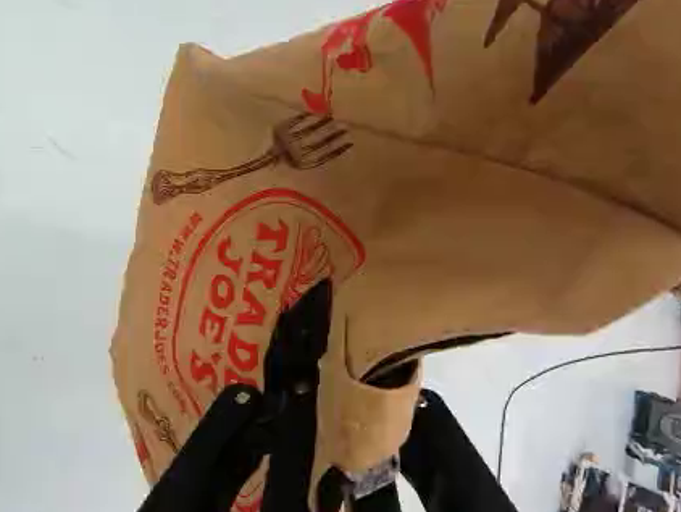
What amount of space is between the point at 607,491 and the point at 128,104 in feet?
11.928

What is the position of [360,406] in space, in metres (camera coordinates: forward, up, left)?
(0.125, -0.047, -0.006)

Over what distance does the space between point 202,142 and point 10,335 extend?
2.249 feet

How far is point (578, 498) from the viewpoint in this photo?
2.833 m

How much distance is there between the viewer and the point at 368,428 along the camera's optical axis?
119mm

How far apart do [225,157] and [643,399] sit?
550.0 centimetres

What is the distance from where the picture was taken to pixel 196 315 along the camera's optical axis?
23.2 centimetres

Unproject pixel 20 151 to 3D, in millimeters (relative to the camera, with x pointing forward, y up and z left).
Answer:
(631, 180, 549)

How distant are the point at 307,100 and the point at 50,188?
2.346 ft

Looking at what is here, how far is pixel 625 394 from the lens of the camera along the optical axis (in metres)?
3.791

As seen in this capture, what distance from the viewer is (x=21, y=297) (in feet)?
2.145

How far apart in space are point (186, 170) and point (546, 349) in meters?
2.518

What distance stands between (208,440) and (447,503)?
2.69 inches

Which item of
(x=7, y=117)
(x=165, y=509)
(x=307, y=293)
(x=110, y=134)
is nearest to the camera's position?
(x=165, y=509)

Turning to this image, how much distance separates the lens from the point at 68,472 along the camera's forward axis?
724 millimetres

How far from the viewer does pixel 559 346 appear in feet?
8.007

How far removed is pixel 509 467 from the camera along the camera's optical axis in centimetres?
207.8

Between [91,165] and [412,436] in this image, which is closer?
[412,436]

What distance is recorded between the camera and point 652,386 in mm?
4749

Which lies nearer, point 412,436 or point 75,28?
point 412,436

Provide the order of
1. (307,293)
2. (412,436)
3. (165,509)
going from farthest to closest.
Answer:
(307,293)
(412,436)
(165,509)

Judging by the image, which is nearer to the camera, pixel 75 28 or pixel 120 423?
pixel 75 28

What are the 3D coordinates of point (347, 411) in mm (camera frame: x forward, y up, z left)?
(125, -49, -2)
